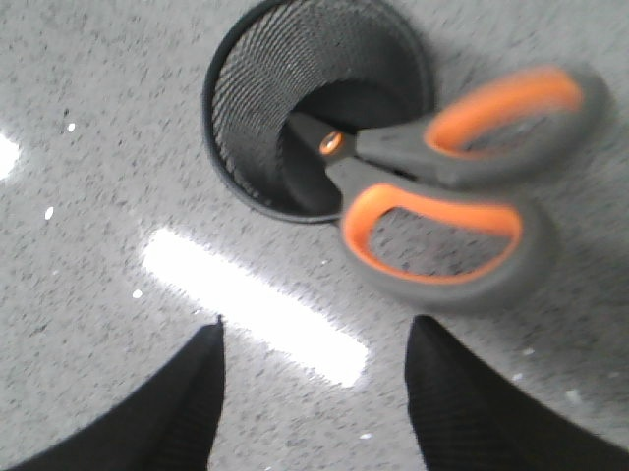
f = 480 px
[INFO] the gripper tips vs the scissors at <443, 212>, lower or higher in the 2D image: lower
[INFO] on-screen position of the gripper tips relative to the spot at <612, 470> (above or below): above
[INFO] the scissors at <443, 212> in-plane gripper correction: right: 45 mm / up: 15 mm
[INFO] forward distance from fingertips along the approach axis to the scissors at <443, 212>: 63 mm
